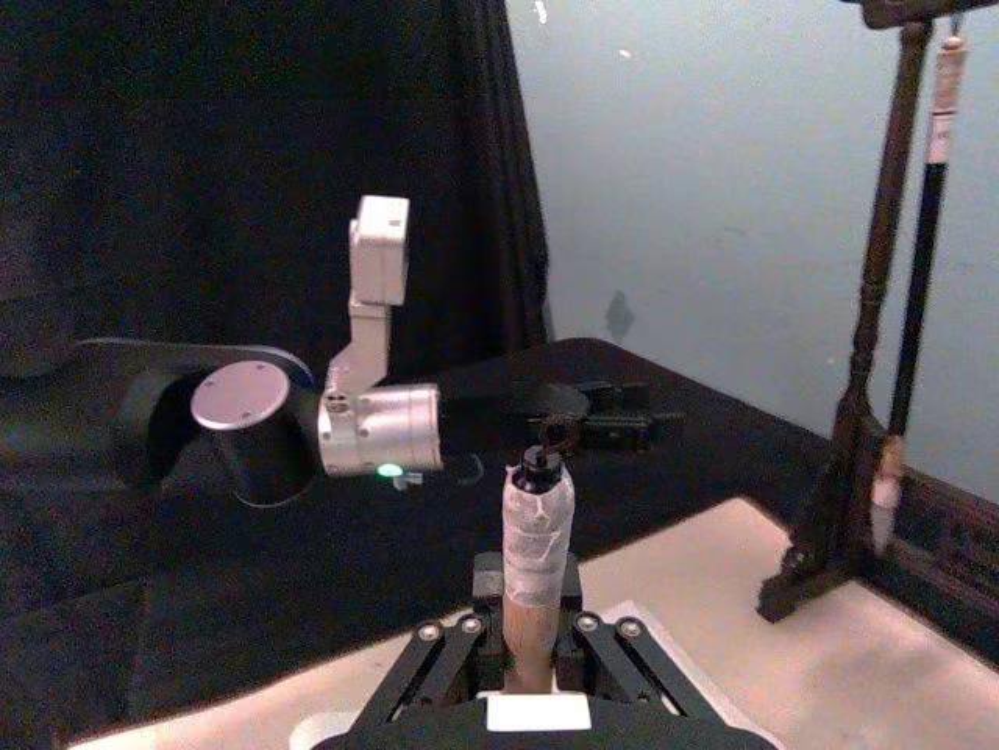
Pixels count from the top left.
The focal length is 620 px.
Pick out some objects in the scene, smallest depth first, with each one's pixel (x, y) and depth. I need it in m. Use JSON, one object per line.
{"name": "black stick", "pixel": [949, 63], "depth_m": 0.258}
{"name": "dark wooden stand", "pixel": [831, 535], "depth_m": 0.380}
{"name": "black curtain", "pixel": [195, 171], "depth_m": 0.768}

